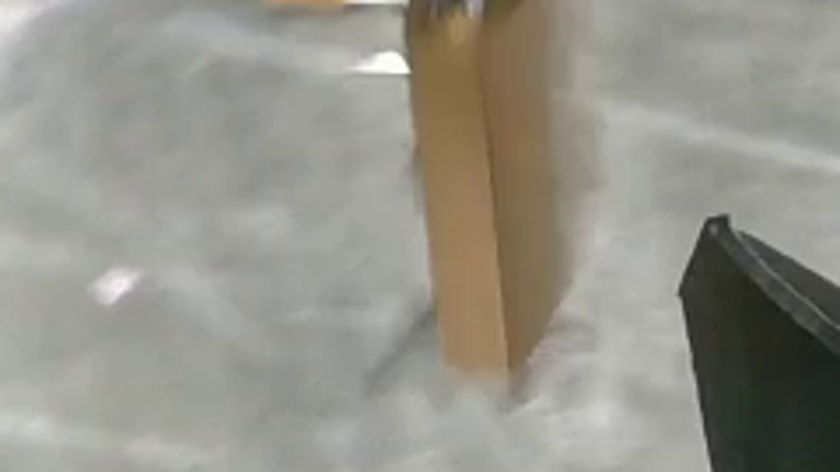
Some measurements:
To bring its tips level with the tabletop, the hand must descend 26.7 centimetres.
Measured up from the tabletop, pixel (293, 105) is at 0.0 centimetres.
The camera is 41.7 centimetres above the tabletop.
